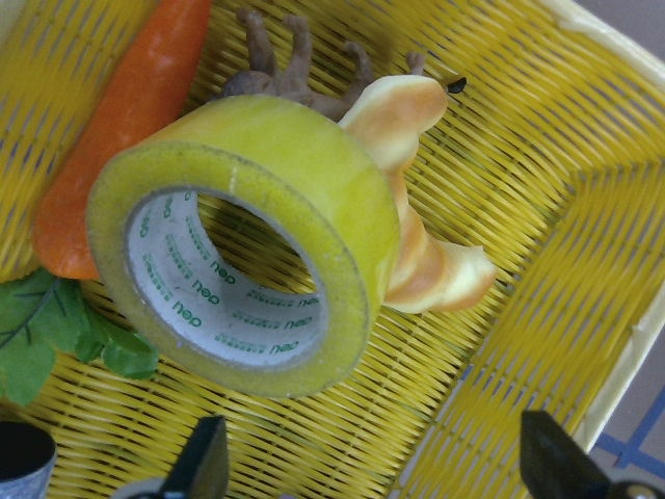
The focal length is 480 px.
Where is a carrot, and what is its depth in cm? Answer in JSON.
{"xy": [143, 96], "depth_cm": 20.0}
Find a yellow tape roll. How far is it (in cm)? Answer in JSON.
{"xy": [262, 153], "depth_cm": 14.9}
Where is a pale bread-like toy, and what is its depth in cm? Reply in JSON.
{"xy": [440, 276], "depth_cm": 22.6}
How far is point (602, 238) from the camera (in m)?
0.244
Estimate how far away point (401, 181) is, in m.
0.202
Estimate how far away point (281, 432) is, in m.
0.269
